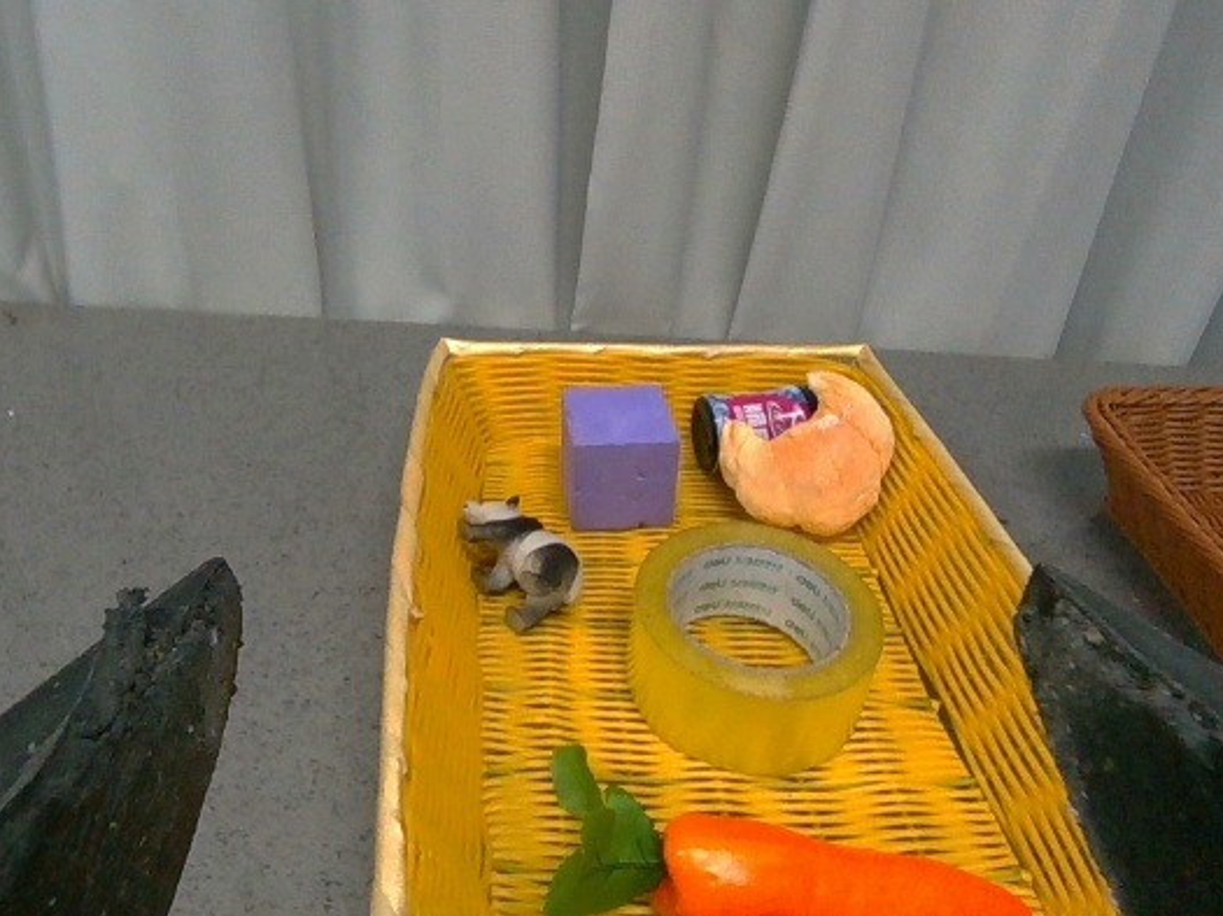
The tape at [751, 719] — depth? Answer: The camera is 376mm from the tape at [751, 719].
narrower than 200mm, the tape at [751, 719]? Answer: Yep
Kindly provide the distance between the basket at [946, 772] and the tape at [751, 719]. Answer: Approximately 99mm.
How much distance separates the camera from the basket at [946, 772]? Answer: About 399mm.
